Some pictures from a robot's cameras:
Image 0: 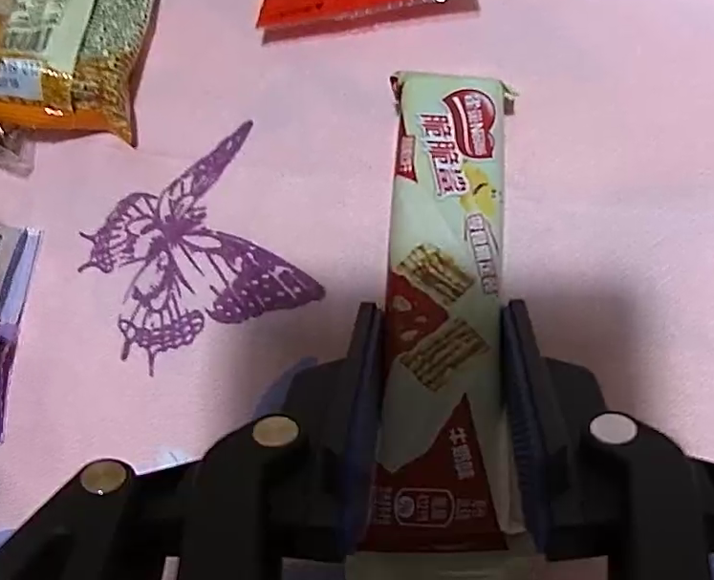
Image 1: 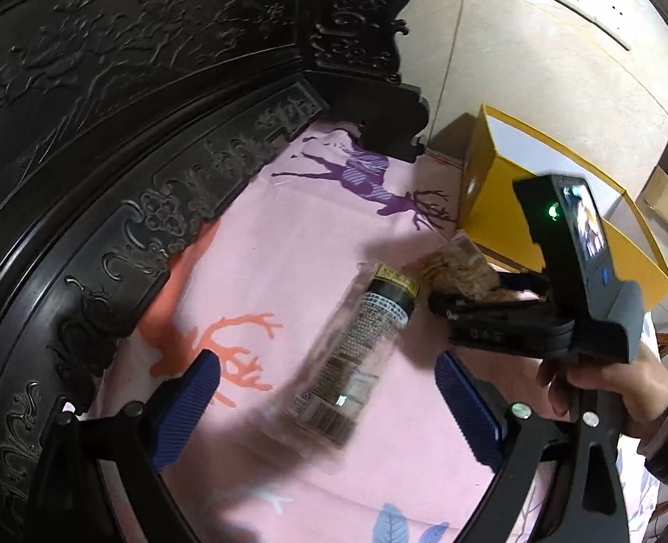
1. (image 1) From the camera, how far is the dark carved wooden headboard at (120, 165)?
~14.2 cm
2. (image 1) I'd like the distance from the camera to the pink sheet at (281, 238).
~27.5 cm
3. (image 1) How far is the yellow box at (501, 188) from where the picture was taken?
~22.0 cm
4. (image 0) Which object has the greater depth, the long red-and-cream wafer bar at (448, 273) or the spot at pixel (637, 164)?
The spot at pixel (637, 164)
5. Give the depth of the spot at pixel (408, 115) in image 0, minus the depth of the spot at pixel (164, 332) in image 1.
-6.3 cm
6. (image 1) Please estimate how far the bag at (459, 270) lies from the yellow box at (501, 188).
~8.8 cm
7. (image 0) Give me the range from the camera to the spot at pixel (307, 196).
~16.0 cm
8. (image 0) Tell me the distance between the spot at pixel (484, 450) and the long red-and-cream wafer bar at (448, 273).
~3.7 cm
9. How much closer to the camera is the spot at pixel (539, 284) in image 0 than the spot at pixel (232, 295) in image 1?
8.7 cm
